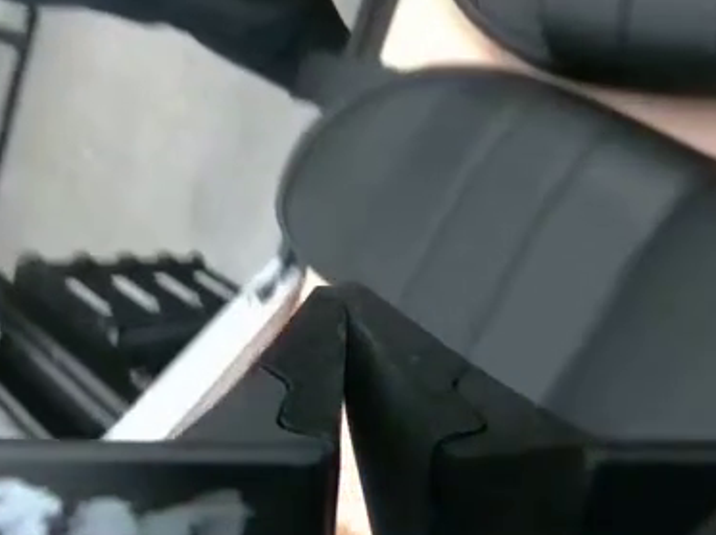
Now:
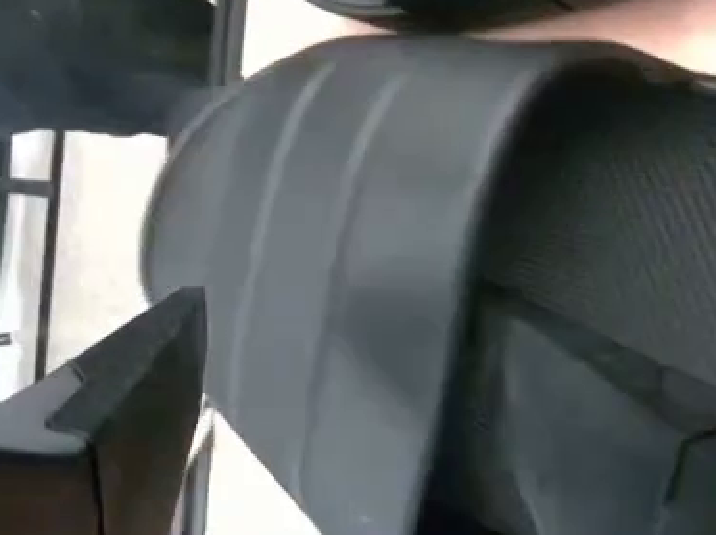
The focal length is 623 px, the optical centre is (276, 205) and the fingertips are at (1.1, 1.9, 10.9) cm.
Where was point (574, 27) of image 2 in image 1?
[672, 108]
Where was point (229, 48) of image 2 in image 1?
[375, 30]
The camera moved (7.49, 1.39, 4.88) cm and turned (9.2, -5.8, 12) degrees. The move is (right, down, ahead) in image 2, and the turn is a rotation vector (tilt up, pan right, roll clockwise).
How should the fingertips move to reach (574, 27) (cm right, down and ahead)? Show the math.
Same point in image 1: (672, 108)
Lens distortion: small
Corrected for the turn = (672, 108) rotated by (-9.2, 5.8, -12) degrees = (735, 114)
Disparity in x = 735 - 574 = 161 px
Pixels from centre = 735 - 276 = 459 px
Depth = (focal length * move right - pixels from centre * move ahead) / disparity = (623 * 7.49 - 459 * 4.88) / 161 = (4666.27 - 2239.92) / 161 = 2426.35 / 161 = 15.1 cm
Right of the camera = (x - centre x) * depth / focal length = (574 - 276) * 15.1 / 623 = 7.2 cm
Down from the camera = (y - centre y) * depth / focal length = (27 - 205) * 15.1 / 623 = -4.3 cm
From the fingertips = (right, down, depth) - fingertips = (7.2, -4.3, 15.1) - (1.1, 1.9, 10.9) = (6.1, -6.2, 4.2) cm
Would closing now pinch that exact spot? no
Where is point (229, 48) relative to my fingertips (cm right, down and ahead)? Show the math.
Same point in image 1: (375, 30)
Lens distortion: small
Corrected for the turn = (375, 30) rotated by (-9.2, 5.8, -12) degrees = (408, 109)
Disparity in x = 408 - 229 = 179 px
Pixels from centre = 408 - 276 = 132 px
Depth = (focal length * move right - pixels from centre * move ahead) / disparity = (623 * 7.49 - 132 * 4.88) / 179 = (4666.27 - 644.16) / 179 = 4022.11 / 179 = 22.5 cm
Right of the camera = (x - centre x) * depth / focal length = (229 - 276) * 22.5 / 623 = -1.7 cm
Down from the camera = (y - centre y) * depth / focal length = (48 - 205) * 22.5 / 623 = -5.7 cm
From the fingertips = (right, down, depth) - fingertips = (-1.7, -5.7, 22.5) - (1.1, 1.9, 10.9) = (-2.8, -7.6, 11.6) cm
Would closing now pinch that exact spot? no
